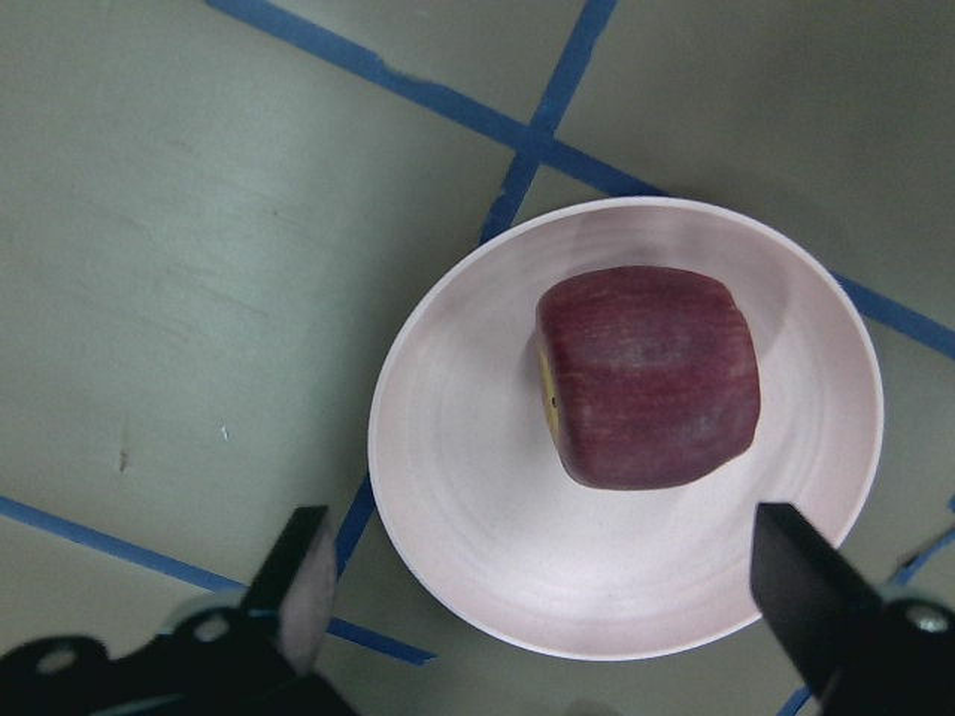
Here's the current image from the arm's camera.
- What translation of the gripper, in its own frame, lands the fingertips on the wide pink plate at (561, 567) (cm)? Round it.
- 2 cm to the right, 8 cm down and 13 cm forward
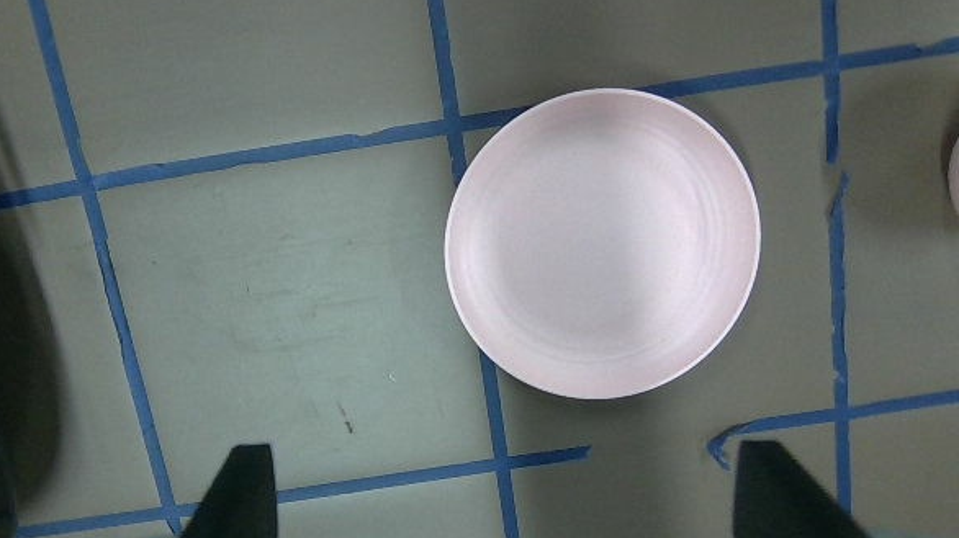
- What translation of the gripper, in its own frame, lands the fingertips on the wide pink plate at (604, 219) (cm)? Round it.
- 8 cm to the right, 0 cm up and 34 cm forward
